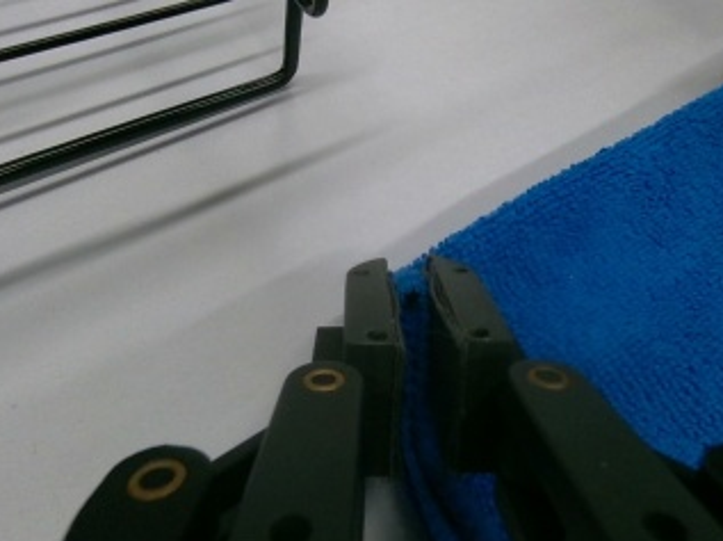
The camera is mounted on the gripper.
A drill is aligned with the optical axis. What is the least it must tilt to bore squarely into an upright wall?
63°.
